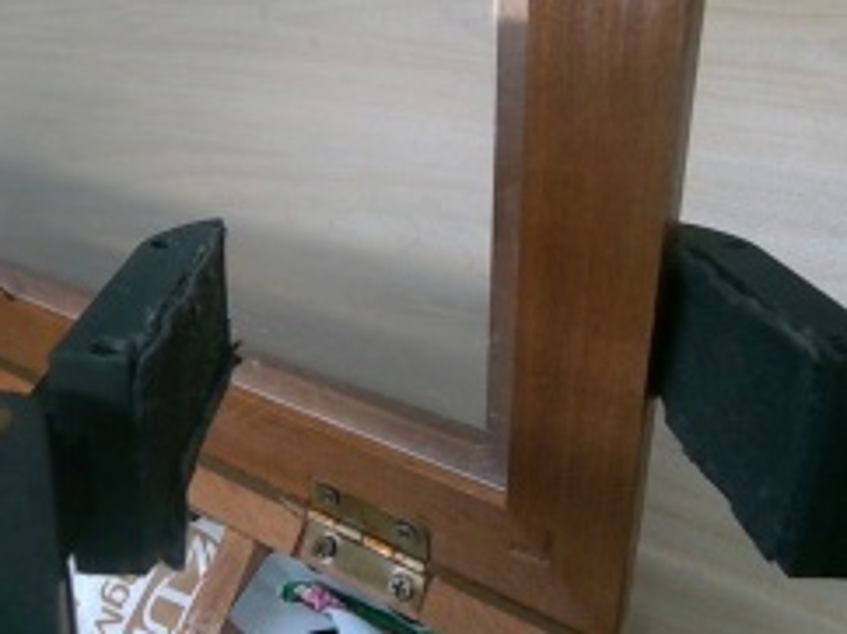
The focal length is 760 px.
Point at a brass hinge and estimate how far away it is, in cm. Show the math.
Position in the image: (362, 544)
Opposite edges: (306, 522), (427, 576)
Size in pixels = √((427 − 306)² + (576 − 522)²) = 133 px
Physical size ≈ 2.4 cm
Distance = focal length × physical size ÷ size in pixels = 760 × 2.4 ÷ 133 = 13.7 cm
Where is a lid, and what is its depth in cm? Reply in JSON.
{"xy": [127, 19], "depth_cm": 31.9}
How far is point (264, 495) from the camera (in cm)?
14.3
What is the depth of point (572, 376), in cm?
9.0
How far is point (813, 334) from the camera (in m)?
0.069
